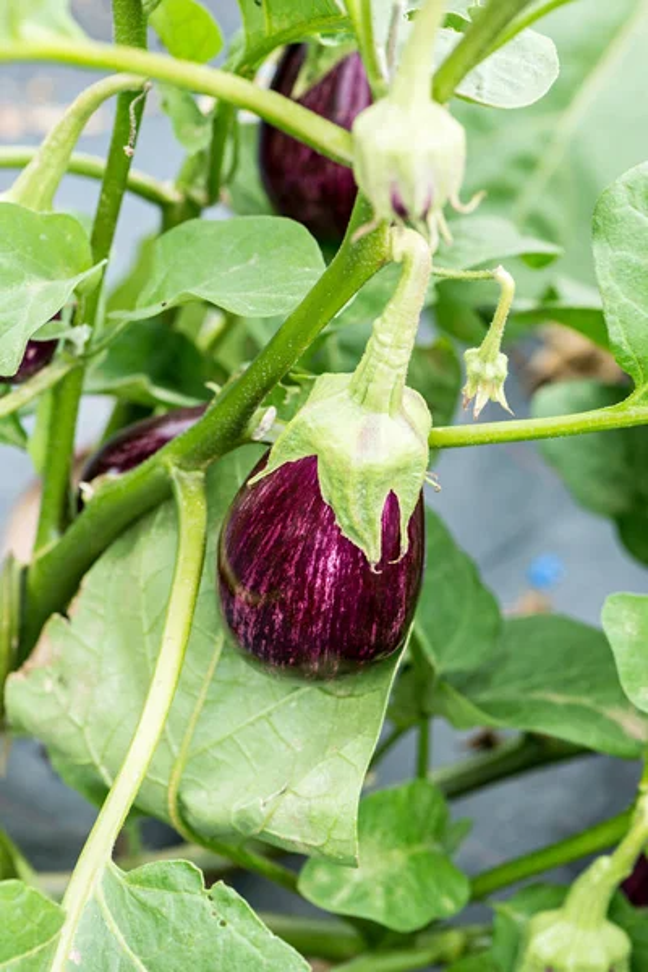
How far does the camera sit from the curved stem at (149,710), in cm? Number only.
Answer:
63.2
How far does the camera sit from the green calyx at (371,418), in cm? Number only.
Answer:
55.6
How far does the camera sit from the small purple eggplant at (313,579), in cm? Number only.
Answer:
61.5
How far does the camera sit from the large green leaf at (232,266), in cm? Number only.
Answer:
65.0
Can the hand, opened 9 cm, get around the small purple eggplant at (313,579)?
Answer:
Yes
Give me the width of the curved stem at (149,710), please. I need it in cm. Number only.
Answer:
0.8
